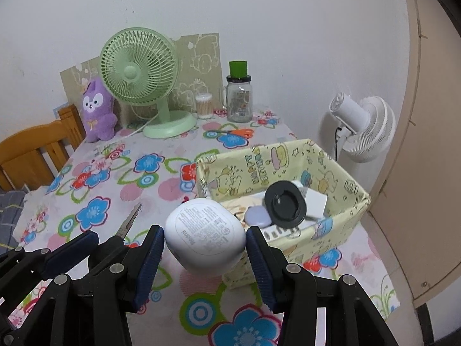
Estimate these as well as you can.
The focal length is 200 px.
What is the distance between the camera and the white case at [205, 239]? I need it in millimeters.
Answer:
109mm
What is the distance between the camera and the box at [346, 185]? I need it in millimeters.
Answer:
215mm
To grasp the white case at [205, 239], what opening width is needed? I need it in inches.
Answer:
2.0in
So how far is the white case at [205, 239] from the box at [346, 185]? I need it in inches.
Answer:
8.7in
